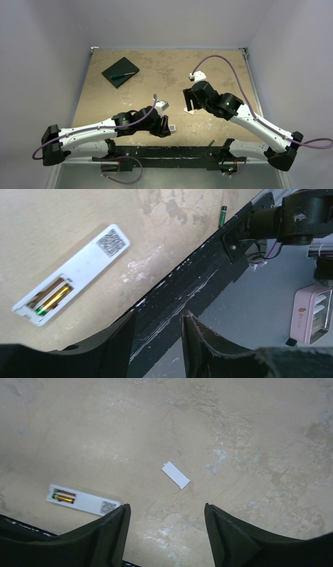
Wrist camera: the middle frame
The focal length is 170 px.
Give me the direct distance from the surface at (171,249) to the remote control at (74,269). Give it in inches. 6.1 in.
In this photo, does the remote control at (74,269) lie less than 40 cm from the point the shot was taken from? Yep.
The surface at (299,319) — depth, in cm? 56.6 cm.
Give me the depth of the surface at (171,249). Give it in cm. 29.1 cm.
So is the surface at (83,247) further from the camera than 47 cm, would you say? Nope.
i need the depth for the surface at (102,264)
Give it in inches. 8.5 in.
